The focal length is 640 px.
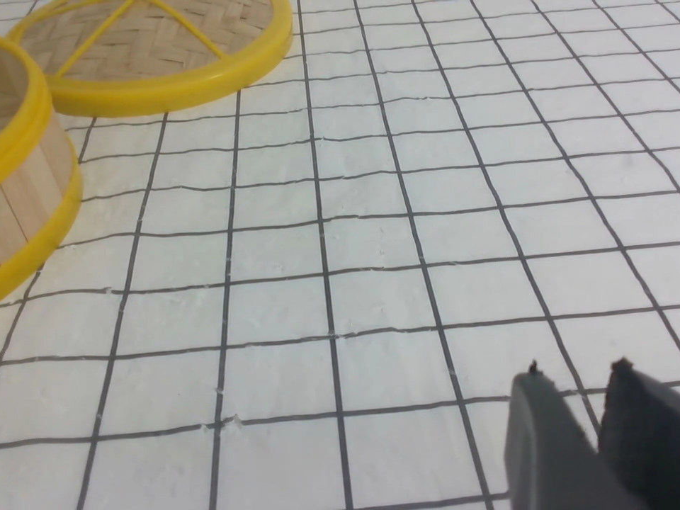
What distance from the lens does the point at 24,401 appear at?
26.5cm

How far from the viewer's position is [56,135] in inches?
12.99

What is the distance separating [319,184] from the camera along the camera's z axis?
36.3 cm

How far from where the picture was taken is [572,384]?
25.9 centimetres

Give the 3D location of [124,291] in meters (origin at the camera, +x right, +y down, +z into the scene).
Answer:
(-0.105, 0.018, 0.308)

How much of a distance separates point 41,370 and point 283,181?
0.162 meters

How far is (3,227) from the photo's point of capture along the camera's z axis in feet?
0.975

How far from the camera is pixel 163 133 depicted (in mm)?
408

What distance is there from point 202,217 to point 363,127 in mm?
121

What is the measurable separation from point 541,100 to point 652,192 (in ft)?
0.337

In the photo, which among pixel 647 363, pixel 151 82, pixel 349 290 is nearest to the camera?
pixel 647 363

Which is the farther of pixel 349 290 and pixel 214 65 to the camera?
pixel 214 65

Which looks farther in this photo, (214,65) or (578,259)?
(214,65)

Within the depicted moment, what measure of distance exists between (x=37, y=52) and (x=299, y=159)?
212 mm

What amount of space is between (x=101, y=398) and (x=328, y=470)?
3.97 inches

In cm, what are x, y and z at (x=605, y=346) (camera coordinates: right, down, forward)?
(11.0, 3.8, 27.2)

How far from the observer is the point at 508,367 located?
0.874 ft

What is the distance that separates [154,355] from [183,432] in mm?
43

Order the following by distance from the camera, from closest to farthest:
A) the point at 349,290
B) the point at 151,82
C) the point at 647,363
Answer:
the point at 647,363, the point at 349,290, the point at 151,82

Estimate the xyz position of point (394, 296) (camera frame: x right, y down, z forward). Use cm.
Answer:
(2.5, 1.9, 29.8)

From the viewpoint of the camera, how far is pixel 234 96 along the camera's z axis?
438mm

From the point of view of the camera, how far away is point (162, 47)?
1.435 ft
